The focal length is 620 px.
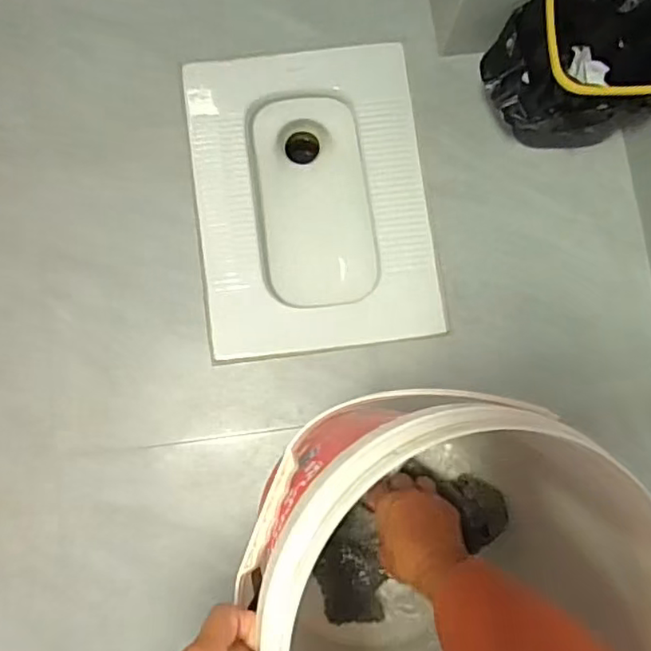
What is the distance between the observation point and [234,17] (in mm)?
1274

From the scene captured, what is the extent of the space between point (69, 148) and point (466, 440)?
105.1 centimetres

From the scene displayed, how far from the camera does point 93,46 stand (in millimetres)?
1291

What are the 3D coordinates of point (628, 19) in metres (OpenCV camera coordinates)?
(0.519, -0.525, 1.056)

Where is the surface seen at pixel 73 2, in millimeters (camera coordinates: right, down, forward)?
(-527, -676, 1283)

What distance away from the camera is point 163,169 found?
1.243m

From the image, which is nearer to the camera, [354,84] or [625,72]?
[625,72]

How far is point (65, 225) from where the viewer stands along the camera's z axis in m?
1.230

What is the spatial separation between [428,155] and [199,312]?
538 millimetres

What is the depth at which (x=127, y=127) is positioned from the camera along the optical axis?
1.272 metres

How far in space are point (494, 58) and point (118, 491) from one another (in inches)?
40.84

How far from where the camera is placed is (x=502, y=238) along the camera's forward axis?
46.83 inches

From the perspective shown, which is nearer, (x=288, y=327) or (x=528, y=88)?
(x=528, y=88)

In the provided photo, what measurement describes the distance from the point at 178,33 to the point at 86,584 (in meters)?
1.090

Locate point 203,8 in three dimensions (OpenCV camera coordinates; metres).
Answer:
(-0.251, -0.654, 1.264)

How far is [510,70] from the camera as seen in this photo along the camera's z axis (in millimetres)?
1062

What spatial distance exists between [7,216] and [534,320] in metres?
1.063

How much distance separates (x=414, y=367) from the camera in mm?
1197

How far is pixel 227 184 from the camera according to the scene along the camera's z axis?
122.9 centimetres

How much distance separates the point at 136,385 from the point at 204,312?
0.622ft
